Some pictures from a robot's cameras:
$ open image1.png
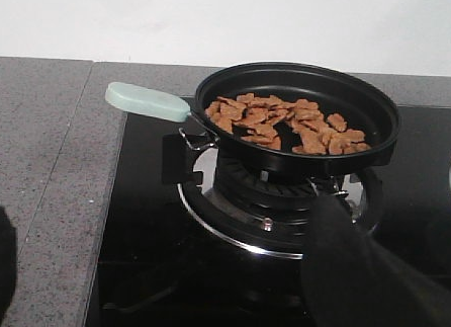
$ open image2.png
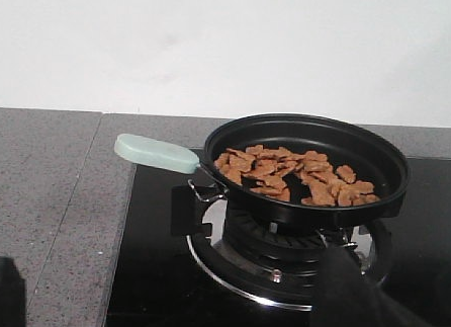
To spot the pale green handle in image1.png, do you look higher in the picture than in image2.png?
yes
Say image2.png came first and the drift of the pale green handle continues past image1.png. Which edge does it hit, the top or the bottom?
the top
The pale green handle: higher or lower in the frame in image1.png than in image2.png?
higher
